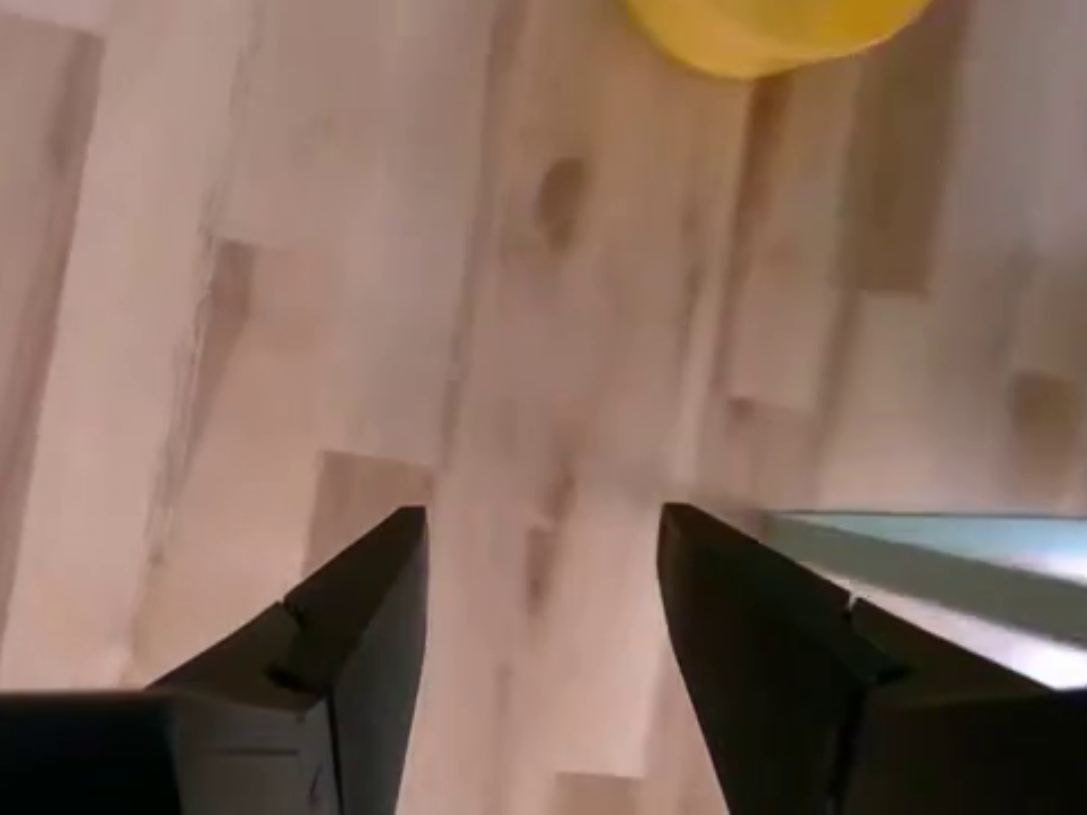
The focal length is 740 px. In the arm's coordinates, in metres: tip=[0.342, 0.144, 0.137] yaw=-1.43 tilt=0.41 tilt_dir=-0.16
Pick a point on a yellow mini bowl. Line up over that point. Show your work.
Yellow mini bowl: at (737, 37)
Where the gripper would land: (461, 477)
Gap right in the image ≈ 0.081 m
Gap up in the image ≈ 0.139 m
Image right, in the arm's axes = (cos(yaw), sin(yaw)) = (cos(-1.43), sin(-1.43)) = (0.140, -0.990)
Image up, in the arm's axes = (-sin(yaw), cos(yaw)) = (0.990, 0.140)
Move = gap right · image right + gap up · image up = 0.081 · (0.140, -0.990) + 0.139 · (0.990, 0.140) = (0.149, -0.061) m
New position = tip + move = (0.342, 0.144) + (0.149, -0.061) = (0.491, 0.083) m
Distance to move = √(0.149² + (-0.061)²) = 0.161 m
Already lined up (within 0.02 m)? 0.161 ≥ 0.02, so no
